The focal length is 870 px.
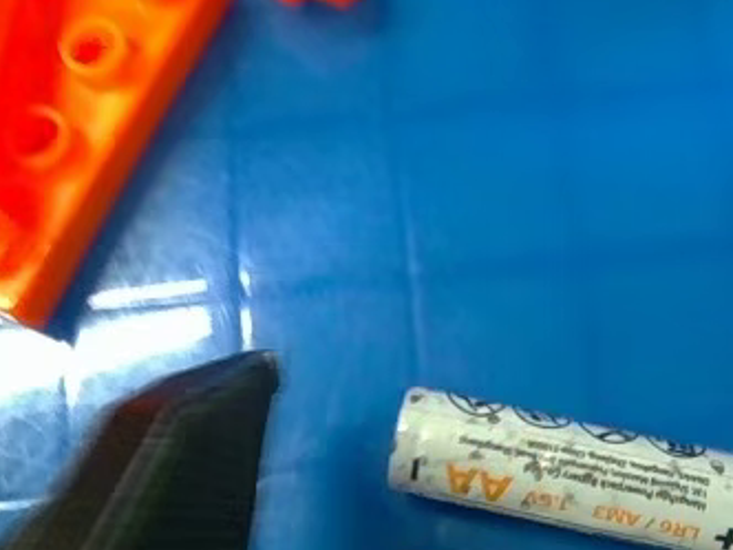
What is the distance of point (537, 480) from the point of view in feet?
0.350

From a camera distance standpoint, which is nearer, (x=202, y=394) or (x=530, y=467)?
(x=202, y=394)

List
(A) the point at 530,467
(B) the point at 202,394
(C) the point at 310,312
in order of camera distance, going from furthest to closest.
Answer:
1. (C) the point at 310,312
2. (A) the point at 530,467
3. (B) the point at 202,394

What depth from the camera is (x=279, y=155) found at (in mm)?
137

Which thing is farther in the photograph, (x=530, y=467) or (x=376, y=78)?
(x=376, y=78)

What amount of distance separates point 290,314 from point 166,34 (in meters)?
0.047

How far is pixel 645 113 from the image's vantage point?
0.443 ft

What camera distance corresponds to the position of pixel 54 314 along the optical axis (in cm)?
13.1

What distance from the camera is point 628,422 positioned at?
0.387 ft

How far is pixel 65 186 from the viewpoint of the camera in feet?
0.422

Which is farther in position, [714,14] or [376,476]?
[714,14]

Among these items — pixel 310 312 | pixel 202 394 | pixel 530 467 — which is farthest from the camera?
pixel 310 312

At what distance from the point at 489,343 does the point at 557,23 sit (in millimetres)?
56

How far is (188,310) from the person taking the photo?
0.426 feet

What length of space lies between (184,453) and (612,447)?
57mm

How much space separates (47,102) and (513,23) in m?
0.072

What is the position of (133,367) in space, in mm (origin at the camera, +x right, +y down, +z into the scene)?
(-33, 13, 128)

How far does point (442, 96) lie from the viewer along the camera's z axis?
0.139 meters

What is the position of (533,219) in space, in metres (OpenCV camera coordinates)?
(0.025, -0.008, 0.130)

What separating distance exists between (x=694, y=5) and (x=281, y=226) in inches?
3.03

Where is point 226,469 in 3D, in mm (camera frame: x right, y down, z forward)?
(-13, 19, 86)

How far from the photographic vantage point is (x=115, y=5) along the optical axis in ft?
0.451
